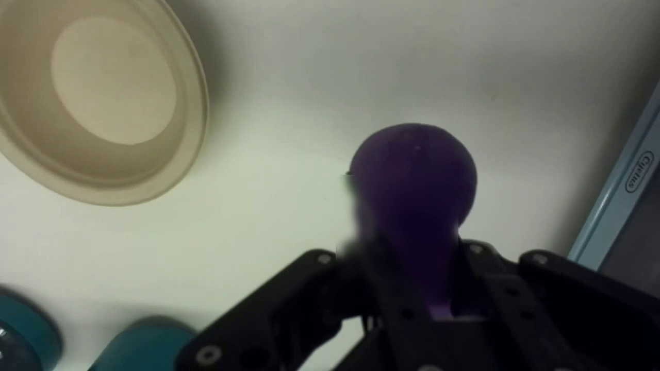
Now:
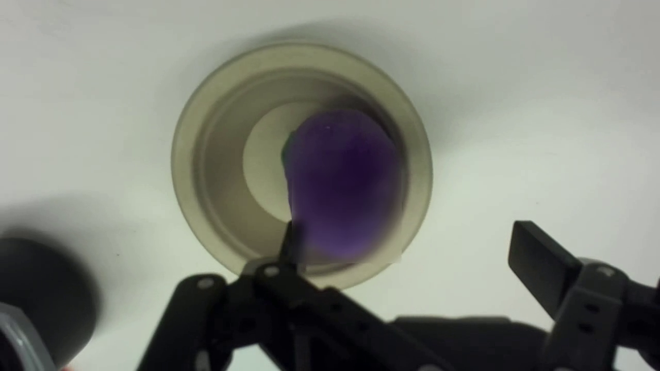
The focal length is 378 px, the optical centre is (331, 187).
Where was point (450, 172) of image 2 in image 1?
[252, 150]
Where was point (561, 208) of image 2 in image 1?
[343, 206]
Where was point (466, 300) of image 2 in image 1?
[254, 265]
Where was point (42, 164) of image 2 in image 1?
out of view
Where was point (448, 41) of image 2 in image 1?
[261, 27]
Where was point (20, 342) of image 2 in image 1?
out of view
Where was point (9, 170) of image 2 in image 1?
out of view
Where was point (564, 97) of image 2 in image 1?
[357, 109]
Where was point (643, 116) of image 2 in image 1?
hidden
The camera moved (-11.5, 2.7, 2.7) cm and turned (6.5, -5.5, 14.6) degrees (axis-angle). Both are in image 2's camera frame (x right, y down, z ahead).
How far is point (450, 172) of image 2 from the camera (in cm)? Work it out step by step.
Match in image 1: (252, 150)
Lens distortion: small
With the camera's turn undone = (252, 150) rotated by (-6.5, 5.5, -14.6) degrees = (288, 209)
Shift in x = 288 - 450 = -162 px
Pixels from centre = 288 - 331 = -43 px
Depth = (focal length * move right - pixels from centre * move ahead) / shift = (378 * (-11.5) - (-43) * 2.7) / (-162) = (-4347 - (-116.1)) / (-162) = -4230.9 / (-162) = 26.1 cm
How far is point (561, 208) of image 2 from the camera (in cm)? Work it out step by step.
Match in image 1: (343, 206)
Lens distortion: small
With the camera's turn undone = (343, 206) rotated by (-6.5, 5.5, -14.6) degrees = (390, 241)
Shift in x = 390 - 561 = -171 px
Pixels from centre = 390 - 331 = 59 px
Depth = (focal length * move right - pixels from centre * move ahead) / shift = (378 * (-11.5) - 59 * 2.7) / (-171) = (-4347 - 159.3) / (-171) = -4506.3 / (-171) = 26.4 cm
